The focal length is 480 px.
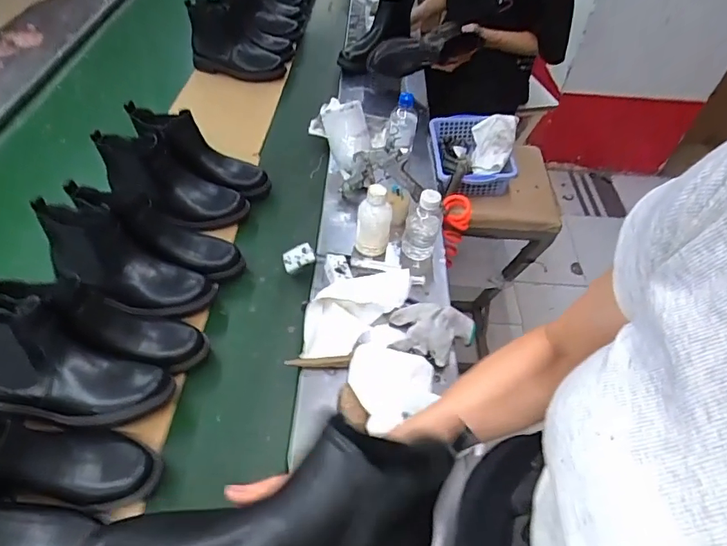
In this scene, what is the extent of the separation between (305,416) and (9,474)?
34.1 cm

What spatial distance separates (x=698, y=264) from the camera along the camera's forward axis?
0.24 meters

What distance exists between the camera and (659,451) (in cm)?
23.2

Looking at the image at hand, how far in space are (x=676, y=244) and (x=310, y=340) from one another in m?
0.53

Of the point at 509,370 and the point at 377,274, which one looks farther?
the point at 377,274

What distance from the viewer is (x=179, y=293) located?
0.78 meters

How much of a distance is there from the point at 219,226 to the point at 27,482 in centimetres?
50.9

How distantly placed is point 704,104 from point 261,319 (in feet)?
8.11

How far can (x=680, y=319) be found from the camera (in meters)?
0.24

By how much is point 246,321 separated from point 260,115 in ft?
2.56

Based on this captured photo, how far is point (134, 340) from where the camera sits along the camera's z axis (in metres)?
0.68

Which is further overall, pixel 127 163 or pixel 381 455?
pixel 127 163

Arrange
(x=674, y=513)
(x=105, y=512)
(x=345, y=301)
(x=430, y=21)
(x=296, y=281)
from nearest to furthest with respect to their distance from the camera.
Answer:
(x=674, y=513) < (x=105, y=512) < (x=345, y=301) < (x=296, y=281) < (x=430, y=21)

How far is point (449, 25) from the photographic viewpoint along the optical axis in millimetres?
1261

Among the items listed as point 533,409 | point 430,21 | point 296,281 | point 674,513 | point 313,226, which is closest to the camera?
point 674,513

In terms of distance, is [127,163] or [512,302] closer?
[127,163]

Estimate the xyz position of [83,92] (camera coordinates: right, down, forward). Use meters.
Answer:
(-0.726, -0.469, 1.253)

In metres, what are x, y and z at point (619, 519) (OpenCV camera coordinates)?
(0.125, 0.120, 0.236)

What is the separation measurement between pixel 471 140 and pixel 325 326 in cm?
67.6

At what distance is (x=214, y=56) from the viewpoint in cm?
133.1

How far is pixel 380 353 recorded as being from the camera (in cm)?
69.5

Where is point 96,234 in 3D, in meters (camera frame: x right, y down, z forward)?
(-0.406, -0.059, 0.733)

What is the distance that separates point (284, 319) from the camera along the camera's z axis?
81.1cm
